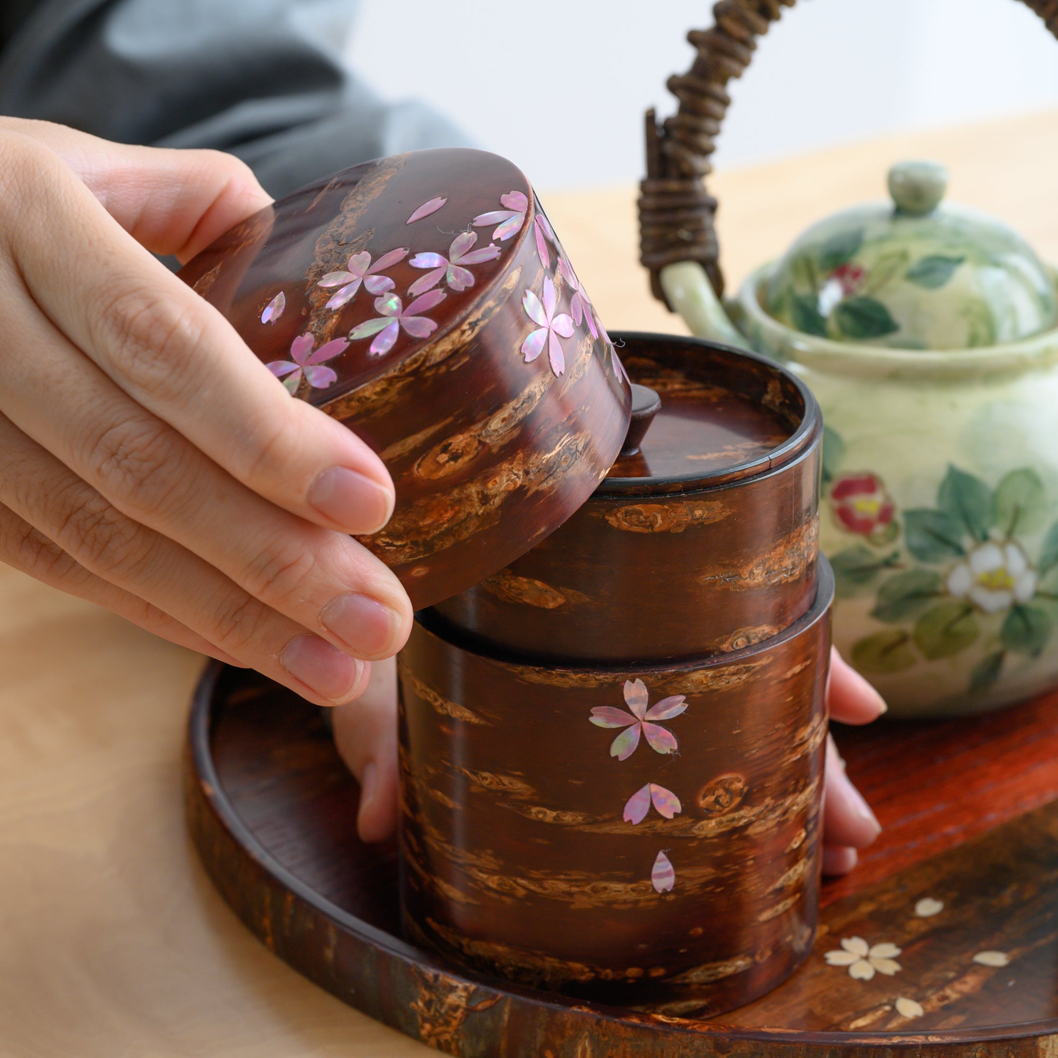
**Find the depth of the inner lid of canister at <708, 415>. In centimeters, please.**
~38 cm.

**What's the length of the vector from the inner lid of canister at <708, 415> to point <603, 382> in centimeters?**
~4 cm.

**In this photo, does the canister body at <612, 819> lie less than 20 cm from the point the shot was taken from? Reply YES or NO.**
NO.

**Tell me the distance from the viewpoint to point <603, 382>. In centimeters, please.**
~35 cm.

